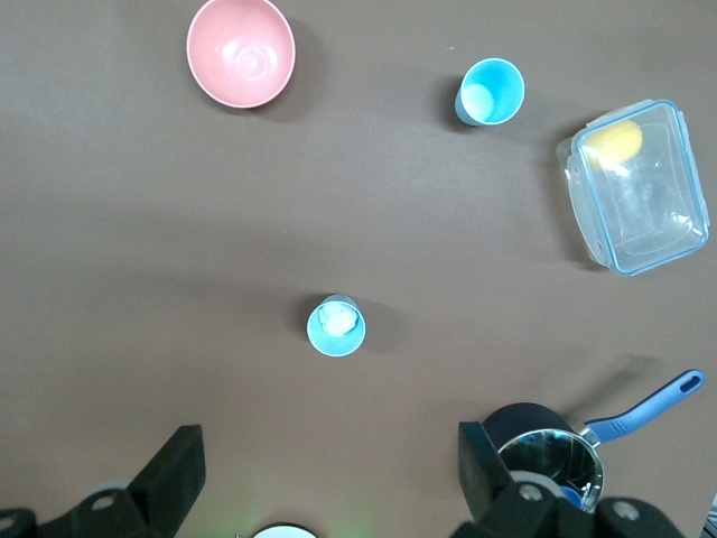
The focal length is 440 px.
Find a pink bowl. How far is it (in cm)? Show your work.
Location: (240, 39)
Endpoints: (187, 53), (295, 53)
Size in the image = 295 - 187 = 108 px
Physical size ≈ 13.2 cm
Distance = focal length × physical size / size in the image = 440 × 13.2 / 108 = 53.8 cm
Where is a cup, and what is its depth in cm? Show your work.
Location: (489, 100)
Endpoints: (489, 58), (489, 124)
Size in the image = 124 - 58 = 66 px
Physical size ≈ 8.1 cm
Distance = focal length × physical size / size in the image = 440 × 8.1 / 66 = 54.0 cm
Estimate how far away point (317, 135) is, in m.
0.599
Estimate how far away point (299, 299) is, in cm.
64.7
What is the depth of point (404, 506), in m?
0.720
